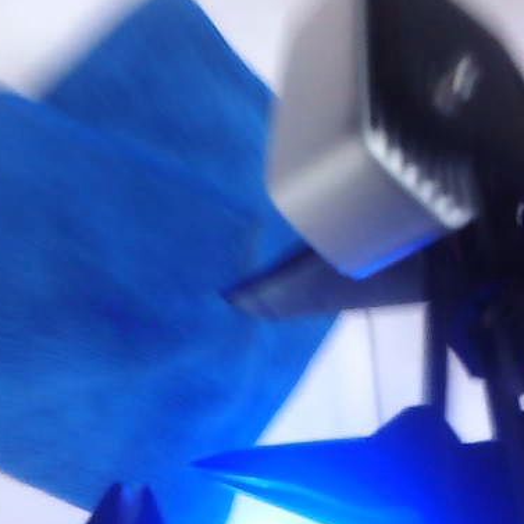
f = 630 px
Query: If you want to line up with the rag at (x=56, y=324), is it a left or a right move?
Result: Left
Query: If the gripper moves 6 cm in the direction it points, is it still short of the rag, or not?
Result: Yes
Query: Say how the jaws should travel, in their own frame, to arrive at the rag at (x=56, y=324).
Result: Left by 3.9 cm, down by 5.3 cm, forward by 11.3 cm
